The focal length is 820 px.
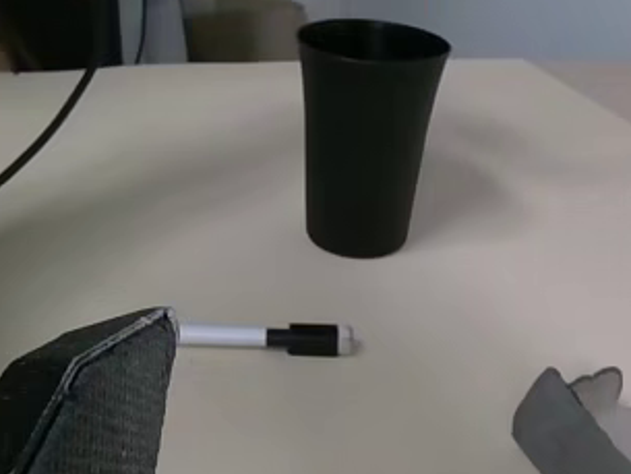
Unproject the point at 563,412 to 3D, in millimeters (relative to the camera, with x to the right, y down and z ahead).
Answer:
(95, 67, 304)

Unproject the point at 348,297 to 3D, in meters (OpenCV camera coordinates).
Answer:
(0.018, 0.031, 0.425)

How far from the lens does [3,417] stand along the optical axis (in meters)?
0.071

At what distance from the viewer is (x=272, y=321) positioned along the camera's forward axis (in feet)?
1.317

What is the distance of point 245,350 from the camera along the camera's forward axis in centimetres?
38.0

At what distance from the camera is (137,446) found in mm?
87

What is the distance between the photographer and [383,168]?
42.9 cm

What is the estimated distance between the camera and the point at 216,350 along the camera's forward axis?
37.8cm

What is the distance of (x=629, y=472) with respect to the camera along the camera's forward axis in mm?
274

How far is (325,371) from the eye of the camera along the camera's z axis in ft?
1.206

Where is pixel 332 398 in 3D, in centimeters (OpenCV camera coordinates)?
(0.7, 7.0, 35.1)

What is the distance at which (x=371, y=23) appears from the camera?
439mm
